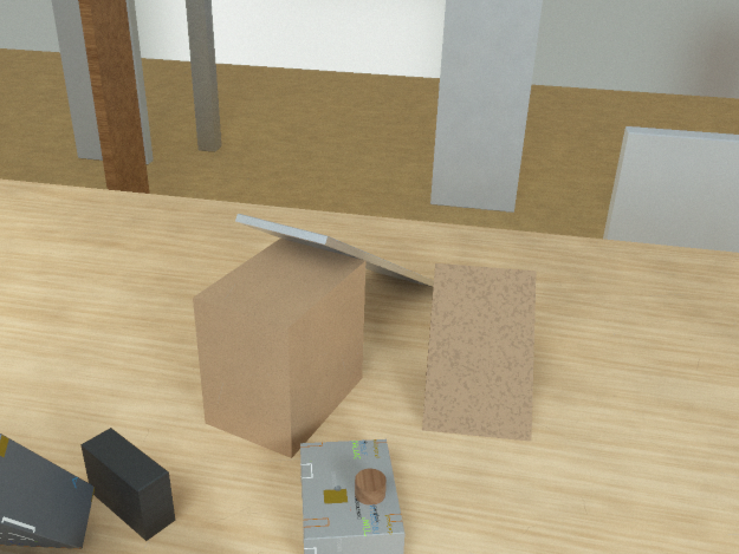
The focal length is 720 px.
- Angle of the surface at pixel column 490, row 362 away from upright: 48°
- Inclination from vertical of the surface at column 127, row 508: 0°
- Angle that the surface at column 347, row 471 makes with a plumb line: 90°
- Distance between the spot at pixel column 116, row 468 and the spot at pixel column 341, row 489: 0.130 m
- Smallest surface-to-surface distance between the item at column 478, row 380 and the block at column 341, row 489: 0.044 m
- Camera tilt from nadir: 61°
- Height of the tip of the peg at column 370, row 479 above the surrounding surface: 0.011 m
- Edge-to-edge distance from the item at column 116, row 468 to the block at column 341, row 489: 0.076 m
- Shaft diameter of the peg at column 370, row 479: 0.018 m
